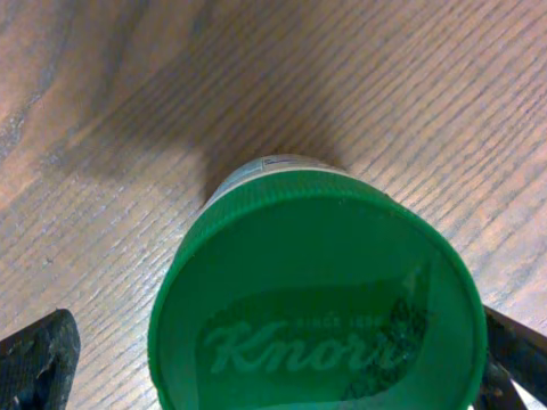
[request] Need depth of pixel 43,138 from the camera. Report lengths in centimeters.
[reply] around 14.3 cm
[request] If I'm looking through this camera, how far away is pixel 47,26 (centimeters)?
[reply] around 13.6 cm
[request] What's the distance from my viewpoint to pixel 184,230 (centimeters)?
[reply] around 15.3 cm
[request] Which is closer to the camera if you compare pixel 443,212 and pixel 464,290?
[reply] pixel 464,290
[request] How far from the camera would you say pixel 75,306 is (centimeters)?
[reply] around 15.6 cm
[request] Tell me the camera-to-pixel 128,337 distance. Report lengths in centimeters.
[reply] around 16.0 cm
